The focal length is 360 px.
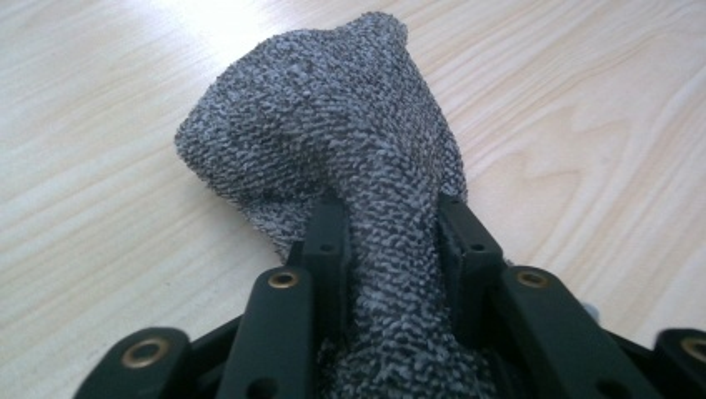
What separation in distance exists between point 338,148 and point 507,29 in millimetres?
157

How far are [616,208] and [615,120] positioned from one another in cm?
4.8

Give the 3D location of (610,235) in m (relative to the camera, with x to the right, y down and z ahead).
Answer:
(0.099, 0.014, 0.138)

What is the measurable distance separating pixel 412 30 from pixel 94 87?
162mm

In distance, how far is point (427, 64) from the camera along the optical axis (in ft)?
0.60

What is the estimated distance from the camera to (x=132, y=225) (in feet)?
0.45

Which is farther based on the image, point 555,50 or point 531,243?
point 555,50

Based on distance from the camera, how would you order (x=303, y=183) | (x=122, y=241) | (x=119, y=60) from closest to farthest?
1. (x=303, y=183)
2. (x=122, y=241)
3. (x=119, y=60)

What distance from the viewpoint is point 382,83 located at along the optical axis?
0.341 ft

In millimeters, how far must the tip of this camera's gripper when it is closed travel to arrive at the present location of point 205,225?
71

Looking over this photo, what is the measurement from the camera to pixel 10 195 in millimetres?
144

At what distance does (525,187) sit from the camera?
0.15m

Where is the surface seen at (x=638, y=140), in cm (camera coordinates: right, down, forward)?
(12.7, -2.6, 16.0)

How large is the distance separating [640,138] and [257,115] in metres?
0.17

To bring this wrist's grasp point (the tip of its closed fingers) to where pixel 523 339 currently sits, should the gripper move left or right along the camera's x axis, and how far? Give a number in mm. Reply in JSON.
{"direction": "right", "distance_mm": 18}

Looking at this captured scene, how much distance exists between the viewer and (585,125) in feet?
0.54

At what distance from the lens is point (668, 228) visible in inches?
5.48

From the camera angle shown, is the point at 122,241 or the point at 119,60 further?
the point at 119,60

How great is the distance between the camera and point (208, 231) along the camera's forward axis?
137mm

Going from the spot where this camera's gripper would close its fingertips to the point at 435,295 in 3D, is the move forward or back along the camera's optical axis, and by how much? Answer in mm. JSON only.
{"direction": "back", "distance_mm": 35}

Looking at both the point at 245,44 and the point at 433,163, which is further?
the point at 245,44

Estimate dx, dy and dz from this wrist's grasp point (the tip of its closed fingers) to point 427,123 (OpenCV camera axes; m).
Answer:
(0.014, -0.031, 0.000)

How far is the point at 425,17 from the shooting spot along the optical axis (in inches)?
7.86

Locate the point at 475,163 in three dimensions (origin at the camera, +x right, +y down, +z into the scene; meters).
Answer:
(0.052, -0.015, 0.153)

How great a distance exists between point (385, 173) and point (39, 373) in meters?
0.13

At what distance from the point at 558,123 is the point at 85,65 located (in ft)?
0.76

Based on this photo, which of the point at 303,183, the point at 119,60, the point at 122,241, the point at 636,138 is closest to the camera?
the point at 303,183
